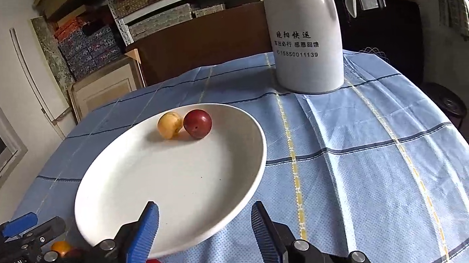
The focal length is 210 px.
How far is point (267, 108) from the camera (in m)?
0.318
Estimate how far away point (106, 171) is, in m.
0.293
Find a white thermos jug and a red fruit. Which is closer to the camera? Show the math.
White thermos jug: at (303, 23), depth ≈ 24.3 cm
Red fruit: at (197, 121), depth ≈ 28.1 cm
Compare the depths: 24.3 < 28.1
Answer: white thermos jug
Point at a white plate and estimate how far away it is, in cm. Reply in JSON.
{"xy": [199, 183], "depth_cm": 23.4}
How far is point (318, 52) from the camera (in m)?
0.263
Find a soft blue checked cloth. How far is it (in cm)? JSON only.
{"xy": [379, 163], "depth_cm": 17.2}
